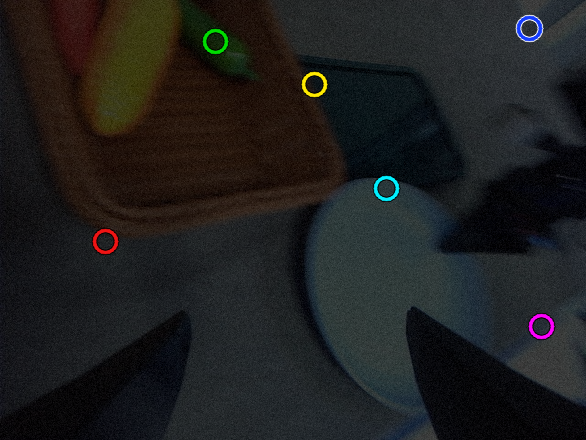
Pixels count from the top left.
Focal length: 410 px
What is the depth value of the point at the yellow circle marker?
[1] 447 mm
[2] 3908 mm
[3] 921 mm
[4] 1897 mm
[1]
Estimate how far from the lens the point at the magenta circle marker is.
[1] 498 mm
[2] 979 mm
[1]
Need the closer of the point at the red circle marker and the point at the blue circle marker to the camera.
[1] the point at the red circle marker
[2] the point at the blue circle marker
[1]
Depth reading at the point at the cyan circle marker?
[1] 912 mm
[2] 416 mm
[2]
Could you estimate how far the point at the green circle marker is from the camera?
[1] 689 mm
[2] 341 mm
[2]
